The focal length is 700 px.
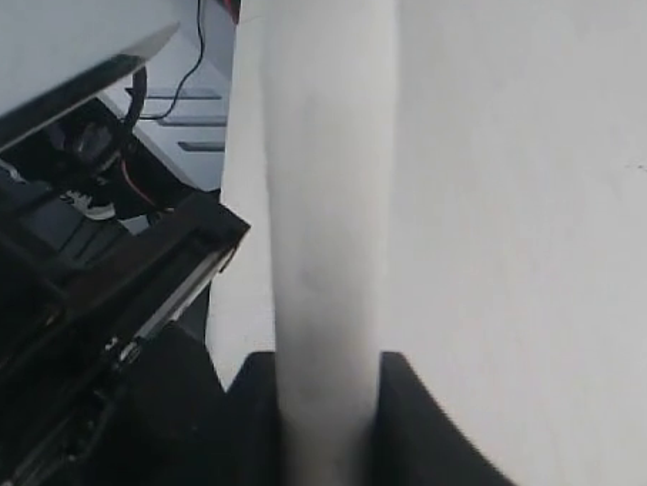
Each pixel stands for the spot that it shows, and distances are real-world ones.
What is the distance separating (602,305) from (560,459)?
0.078m

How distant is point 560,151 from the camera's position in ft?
1.322

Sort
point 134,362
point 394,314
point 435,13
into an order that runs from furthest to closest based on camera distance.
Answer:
point 435,13
point 394,314
point 134,362

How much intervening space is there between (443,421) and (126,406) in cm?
6.0

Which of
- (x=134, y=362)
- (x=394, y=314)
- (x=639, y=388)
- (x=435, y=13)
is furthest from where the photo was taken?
(x=435, y=13)

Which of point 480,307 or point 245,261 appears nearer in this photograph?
point 480,307

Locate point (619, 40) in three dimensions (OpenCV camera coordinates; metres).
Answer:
(0.180, -0.124, 0.427)

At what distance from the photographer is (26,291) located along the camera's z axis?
0.111 metres

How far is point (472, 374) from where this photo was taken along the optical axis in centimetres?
35.7

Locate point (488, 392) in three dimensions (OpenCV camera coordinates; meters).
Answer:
(0.080, 0.073, 0.349)

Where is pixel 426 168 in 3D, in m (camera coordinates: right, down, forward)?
(0.065, -0.047, 0.438)

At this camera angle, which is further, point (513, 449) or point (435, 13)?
point (435, 13)

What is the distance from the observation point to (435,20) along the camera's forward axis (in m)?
0.506

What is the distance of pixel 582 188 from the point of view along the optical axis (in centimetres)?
38.5

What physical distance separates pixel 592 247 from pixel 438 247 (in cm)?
8.3

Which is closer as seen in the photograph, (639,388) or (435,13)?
(639,388)

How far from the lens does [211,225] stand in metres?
0.165

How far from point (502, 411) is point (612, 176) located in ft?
0.467

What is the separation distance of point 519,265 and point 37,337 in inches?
12.04

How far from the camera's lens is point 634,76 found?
40.9 cm

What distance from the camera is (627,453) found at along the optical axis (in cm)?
31.0

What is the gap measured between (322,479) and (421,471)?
0.081 ft

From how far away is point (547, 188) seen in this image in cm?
39.4
